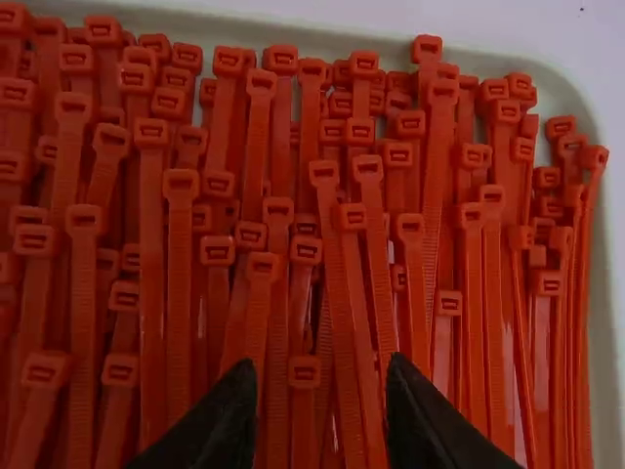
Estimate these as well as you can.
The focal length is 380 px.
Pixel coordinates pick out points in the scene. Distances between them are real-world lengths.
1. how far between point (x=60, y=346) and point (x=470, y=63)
That's roughly 15.8 cm.
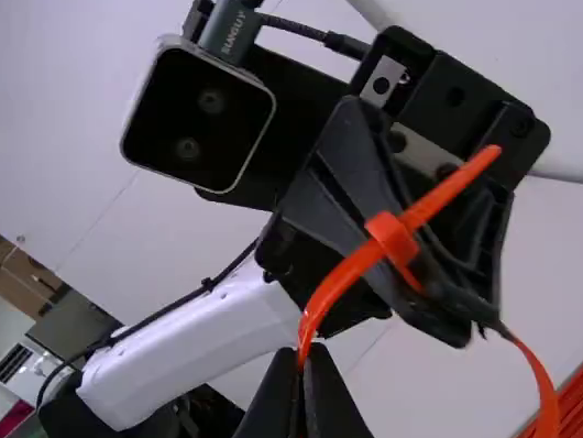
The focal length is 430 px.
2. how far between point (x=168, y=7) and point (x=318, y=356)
That's roughly 83.7 cm.
